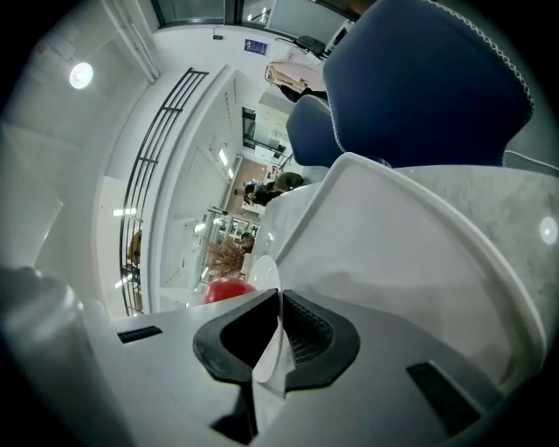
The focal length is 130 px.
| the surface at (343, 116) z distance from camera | 9.7 inches |
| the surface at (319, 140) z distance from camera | 18.0 inches |
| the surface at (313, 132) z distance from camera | 17.5 inches |
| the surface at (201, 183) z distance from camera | 145.0 inches |
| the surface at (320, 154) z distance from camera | 20.4 inches |
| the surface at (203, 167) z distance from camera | 133.4 inches |
